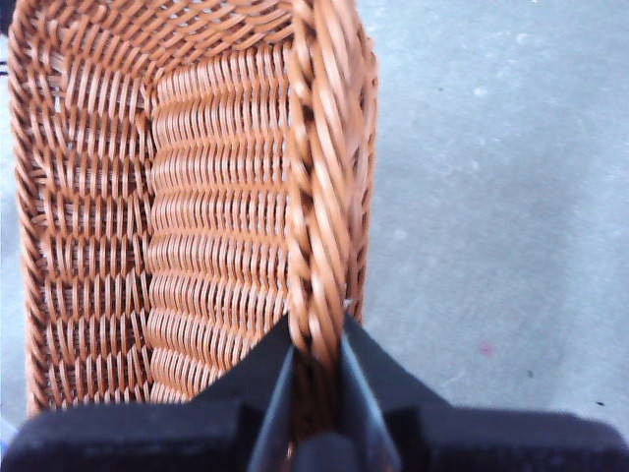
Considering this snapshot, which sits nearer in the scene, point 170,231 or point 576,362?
point 170,231

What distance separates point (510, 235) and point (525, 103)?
148 millimetres

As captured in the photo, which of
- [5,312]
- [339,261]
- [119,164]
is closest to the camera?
[339,261]

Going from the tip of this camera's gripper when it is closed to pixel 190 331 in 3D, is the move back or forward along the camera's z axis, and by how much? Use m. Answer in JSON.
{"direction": "forward", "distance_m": 0.096}

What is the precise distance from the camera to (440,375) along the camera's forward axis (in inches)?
14.56

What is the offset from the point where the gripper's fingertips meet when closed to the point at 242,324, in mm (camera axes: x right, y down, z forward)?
(-37, 16, 74)

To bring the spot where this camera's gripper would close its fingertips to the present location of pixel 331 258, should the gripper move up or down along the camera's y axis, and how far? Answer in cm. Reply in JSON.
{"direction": "up", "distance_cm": 2.0}

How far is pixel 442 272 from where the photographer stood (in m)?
0.40

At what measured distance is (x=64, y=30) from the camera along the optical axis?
0.750 ft

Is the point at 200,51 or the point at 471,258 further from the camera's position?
the point at 471,258

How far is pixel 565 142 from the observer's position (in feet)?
1.41

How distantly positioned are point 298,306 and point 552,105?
1.437 ft

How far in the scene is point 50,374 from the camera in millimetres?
223

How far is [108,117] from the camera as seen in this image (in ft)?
0.82

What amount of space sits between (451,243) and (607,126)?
0.19 meters

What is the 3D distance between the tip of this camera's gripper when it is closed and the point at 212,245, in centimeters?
10.9

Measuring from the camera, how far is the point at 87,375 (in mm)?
235

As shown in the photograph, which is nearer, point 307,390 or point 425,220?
point 307,390

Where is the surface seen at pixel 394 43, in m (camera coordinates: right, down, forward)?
(0.083, -0.221, 0.514)

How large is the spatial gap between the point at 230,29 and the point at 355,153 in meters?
0.13

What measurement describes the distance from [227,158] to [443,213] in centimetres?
26.0

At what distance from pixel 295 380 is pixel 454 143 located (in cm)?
39.0

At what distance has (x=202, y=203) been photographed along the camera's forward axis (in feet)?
0.77

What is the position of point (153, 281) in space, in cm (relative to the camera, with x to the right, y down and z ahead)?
(-9.7, 2.7, 25.6)

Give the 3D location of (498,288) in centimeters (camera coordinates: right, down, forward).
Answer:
(15.4, 4.7, 38.8)

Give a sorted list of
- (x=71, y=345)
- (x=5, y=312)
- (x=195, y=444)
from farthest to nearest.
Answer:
(x=5, y=312) > (x=71, y=345) > (x=195, y=444)

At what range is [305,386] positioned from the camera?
111 mm
